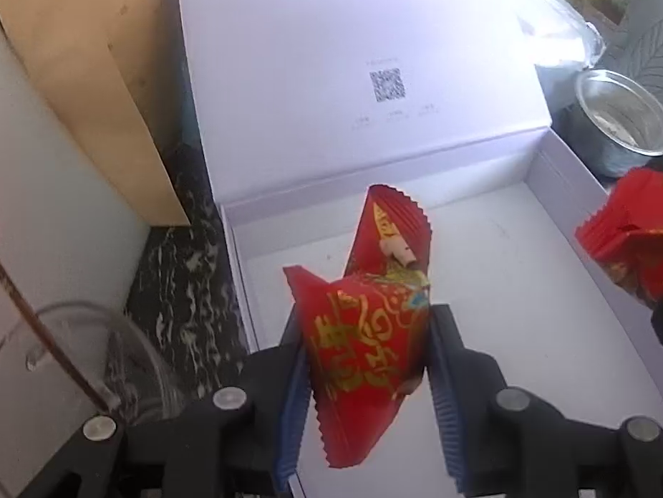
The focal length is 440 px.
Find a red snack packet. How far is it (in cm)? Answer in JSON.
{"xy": [361, 322], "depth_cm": 9.3}
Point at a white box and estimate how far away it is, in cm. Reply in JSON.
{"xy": [281, 47], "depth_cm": 24.1}
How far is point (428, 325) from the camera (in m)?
0.11
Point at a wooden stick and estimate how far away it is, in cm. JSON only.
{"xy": [23, 306], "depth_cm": 12.1}
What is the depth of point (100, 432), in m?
0.06
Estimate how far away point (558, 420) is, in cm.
6.8
